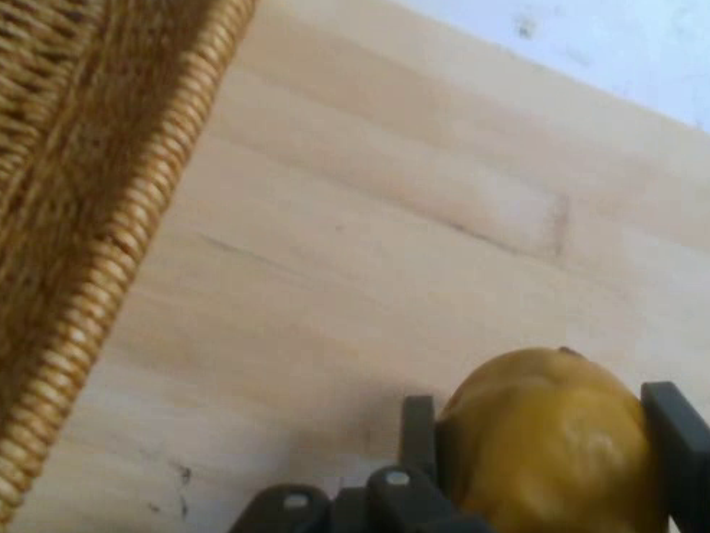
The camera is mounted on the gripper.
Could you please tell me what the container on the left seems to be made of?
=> It seems to be made of a woven, wicker-like material.
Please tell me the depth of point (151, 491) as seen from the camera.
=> 8.8 in
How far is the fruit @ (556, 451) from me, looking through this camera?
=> 6.1 in
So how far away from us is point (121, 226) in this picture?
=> 6.6 in
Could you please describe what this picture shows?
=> A dark gripper holds a round, golden-brown object that looks like a fruit above a pale wooden surface, with part of a woven basket on the left.
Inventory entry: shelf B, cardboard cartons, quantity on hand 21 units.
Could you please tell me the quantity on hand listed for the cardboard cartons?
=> 21 units
